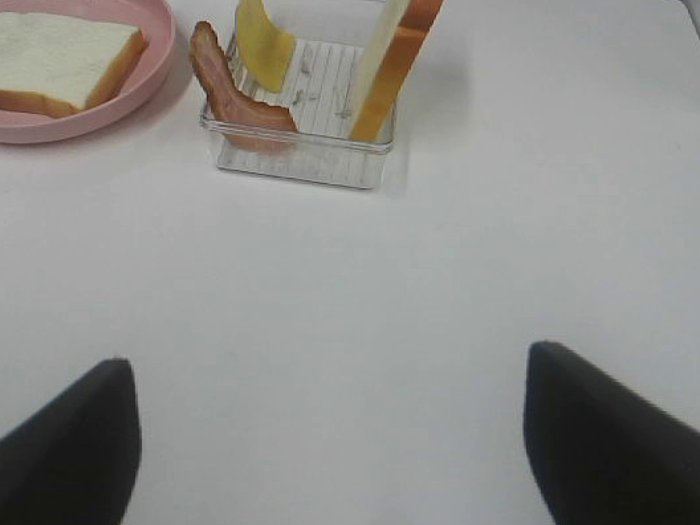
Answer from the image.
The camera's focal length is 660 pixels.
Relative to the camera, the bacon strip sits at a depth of 46.2 cm.
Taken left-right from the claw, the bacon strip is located 5.5 cm left.
